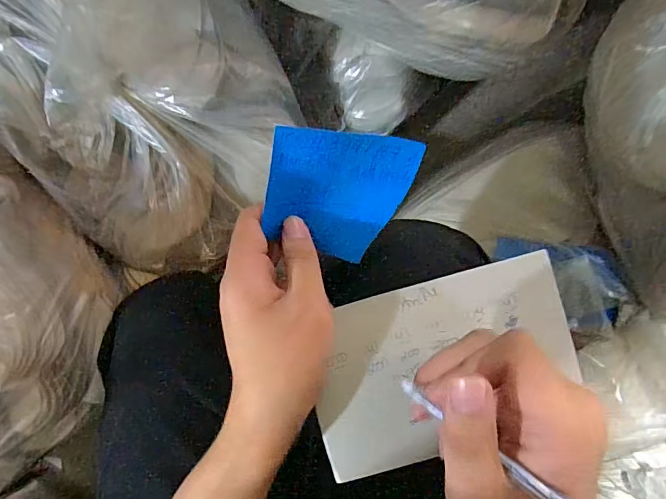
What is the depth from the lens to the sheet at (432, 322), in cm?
26.2
